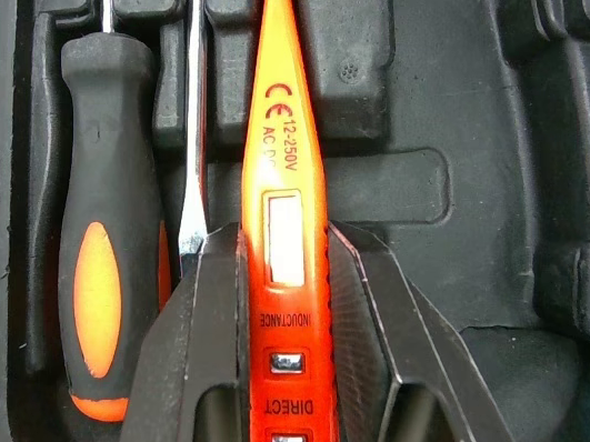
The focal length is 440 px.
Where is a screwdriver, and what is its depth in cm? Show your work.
Position in the image: (105, 302)
Edge pixels: (114, 32), (114, 421)
Span in pixels = 421 - 32 = 389 px
Physical span ≈ 8.5 cm
Depth = focal length · physical span / span in pixels = 440 · 8.5 / 389 = 9.6 cm
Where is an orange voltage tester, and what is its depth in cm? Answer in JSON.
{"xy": [281, 148], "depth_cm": 9.4}
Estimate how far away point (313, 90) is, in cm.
9.6
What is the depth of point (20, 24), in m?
0.102
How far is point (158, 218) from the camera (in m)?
0.101
